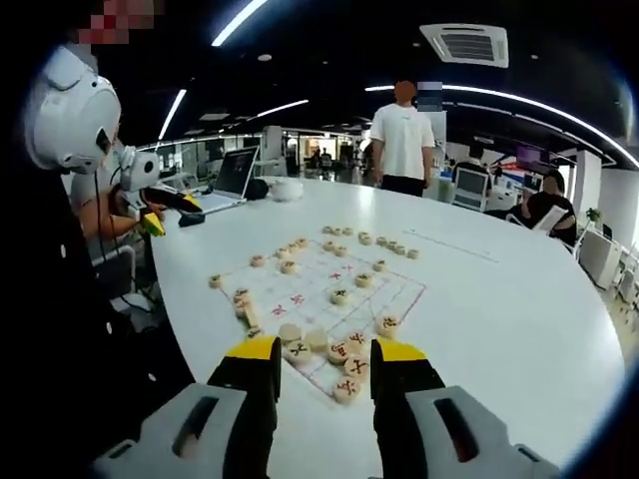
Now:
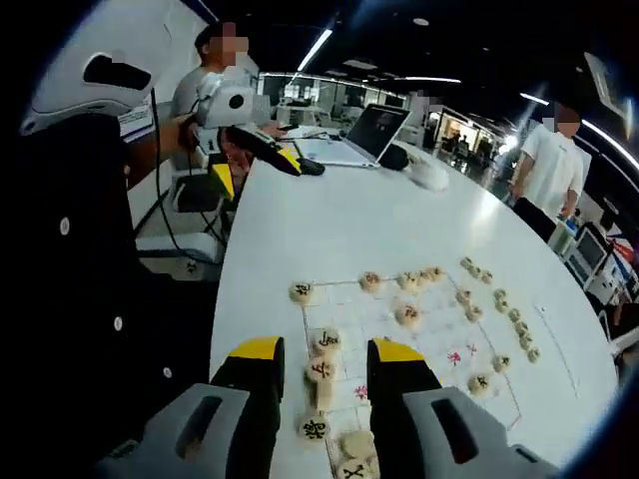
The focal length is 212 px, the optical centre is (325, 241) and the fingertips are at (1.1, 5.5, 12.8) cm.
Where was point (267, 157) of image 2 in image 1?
[177, 205]
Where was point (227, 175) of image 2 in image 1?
[156, 219]
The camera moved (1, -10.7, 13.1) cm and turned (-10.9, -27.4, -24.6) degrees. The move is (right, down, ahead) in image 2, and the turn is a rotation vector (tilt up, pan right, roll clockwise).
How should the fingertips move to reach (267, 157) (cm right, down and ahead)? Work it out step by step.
Match in image 1: (177, 205)
Lens distortion: too large to triangulate
Depth by eye ~ 29.0 cm
Right of the camera ~ -8.7 cm
Down from the camera ~ -12.7 cm
From the fingertips = (right, down, depth) - fingertips = (-8.7, -12.7, 29.0) - (1.1, 5.5, 12.8) = (-9.8, -18.2, 16.2) cm
Between the fingers? no
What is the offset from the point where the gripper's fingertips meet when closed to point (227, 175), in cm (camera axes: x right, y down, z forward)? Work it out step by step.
Match in image 1: (156, 219)
Lens distortion: too large to triangulate
Depth by eye ~ 20.6 cm
Right of the camera ~ -10.8 cm
Down from the camera ~ -7.3 cm
From the fingertips = (right, down, depth) - fingertips = (-10.8, -7.3, 20.6) - (1.1, 5.5, 12.8) = (-11.9, -12.8, 7.8) cm
Between the fingers? no
